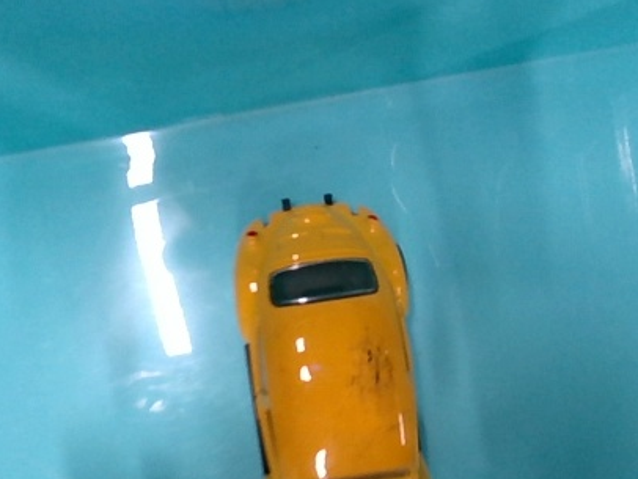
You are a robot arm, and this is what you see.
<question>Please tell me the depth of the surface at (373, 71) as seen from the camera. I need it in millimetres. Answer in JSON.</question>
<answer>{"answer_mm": 171}</answer>
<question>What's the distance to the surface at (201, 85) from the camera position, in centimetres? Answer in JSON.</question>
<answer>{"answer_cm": 15.6}</answer>
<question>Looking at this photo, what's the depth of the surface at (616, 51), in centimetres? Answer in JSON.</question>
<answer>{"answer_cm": 18.8}</answer>
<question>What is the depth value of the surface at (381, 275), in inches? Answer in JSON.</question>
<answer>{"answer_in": 6.0}</answer>
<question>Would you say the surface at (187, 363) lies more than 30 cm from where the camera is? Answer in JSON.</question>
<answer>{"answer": false}</answer>
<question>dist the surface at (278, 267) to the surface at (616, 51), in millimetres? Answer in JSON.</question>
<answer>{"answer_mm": 125}</answer>
